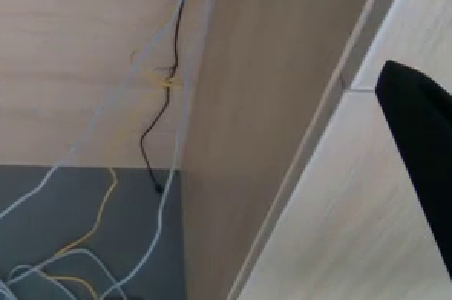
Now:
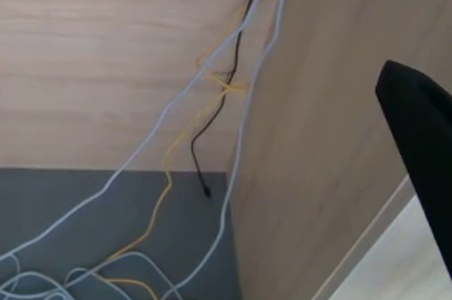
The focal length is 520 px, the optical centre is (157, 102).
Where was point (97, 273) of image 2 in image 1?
[41, 270]
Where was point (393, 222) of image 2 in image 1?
[279, 219]
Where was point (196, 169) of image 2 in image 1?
[146, 165]
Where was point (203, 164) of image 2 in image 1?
[152, 161]
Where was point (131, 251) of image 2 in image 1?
[77, 248]
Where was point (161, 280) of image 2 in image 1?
[105, 278]
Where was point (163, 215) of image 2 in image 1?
[112, 212]
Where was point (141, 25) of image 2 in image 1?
[78, 20]
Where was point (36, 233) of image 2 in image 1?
out of view
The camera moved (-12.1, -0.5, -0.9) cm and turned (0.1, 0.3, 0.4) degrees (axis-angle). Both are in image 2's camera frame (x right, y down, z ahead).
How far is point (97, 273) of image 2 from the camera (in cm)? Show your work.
Match in image 1: (41, 270)
Lens distortion: small
Corrected for the turn = (41, 270) rotated by (-0.1, -0.3, -0.4) degrees = (39, 272)
Disparity in x = 39 - 97 = -58 px
Pixels from centre = 39 - 157 = -118 px
Depth = (focal length * move right - pixels from centre * move ahead) / disparity = (520 * (-12.1) - (-118) * (-0.9)) / (-58) = (-6292 - 106.2) / (-58) = -6398.2 / (-58) = 110.3 cm
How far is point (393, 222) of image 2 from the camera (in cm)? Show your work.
Match in image 1: (279, 219)
Lens distortion: small
Corrected for the turn = (279, 219) rotated by (-0.1, -0.3, -0.4) degrees = (277, 219)
Disparity in x = 277 - 393 = -116 px
Pixels from centre = 277 - 157 = 120 px
Depth = (focal length * move right - pixels from centre * move ahead) / disparity = (520 * (-12.1) - 120 * (-0.9)) / (-116) = (-6292 - (-108)) / (-116) = -6184 / (-116) = 53.3 cm
